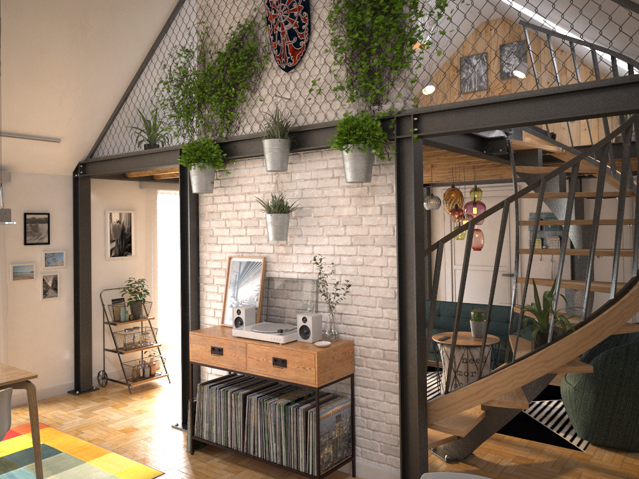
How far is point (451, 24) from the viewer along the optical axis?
7818 mm

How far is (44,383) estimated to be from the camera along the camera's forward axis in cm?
583

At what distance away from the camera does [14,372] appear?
3995 mm

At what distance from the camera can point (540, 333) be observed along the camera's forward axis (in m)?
3.61

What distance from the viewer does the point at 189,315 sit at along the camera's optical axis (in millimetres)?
4981

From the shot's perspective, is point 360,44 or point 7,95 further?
point 7,95

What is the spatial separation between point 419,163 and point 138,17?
120 inches

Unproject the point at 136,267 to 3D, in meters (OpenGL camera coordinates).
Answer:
(-2.23, -0.63, -6.74)

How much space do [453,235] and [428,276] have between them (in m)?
5.07

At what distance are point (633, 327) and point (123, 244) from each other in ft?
17.5

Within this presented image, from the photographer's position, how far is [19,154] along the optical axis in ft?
18.0

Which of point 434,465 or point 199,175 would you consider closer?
point 434,465

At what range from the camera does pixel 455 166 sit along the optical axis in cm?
579

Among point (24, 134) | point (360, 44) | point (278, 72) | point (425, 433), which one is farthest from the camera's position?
point (24, 134)

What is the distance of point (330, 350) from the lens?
3700 millimetres

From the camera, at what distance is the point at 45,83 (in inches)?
198

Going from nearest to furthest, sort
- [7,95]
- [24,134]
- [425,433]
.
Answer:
[425,433]
[7,95]
[24,134]

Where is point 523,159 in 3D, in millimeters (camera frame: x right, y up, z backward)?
(1848, 513, -5000)

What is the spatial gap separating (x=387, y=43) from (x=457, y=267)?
5.48 m

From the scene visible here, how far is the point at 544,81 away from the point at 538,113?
506cm

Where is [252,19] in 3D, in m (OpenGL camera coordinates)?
(-0.56, 1.63, -4.58)

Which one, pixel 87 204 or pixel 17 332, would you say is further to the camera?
pixel 87 204

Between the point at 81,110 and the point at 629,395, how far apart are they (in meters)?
5.42
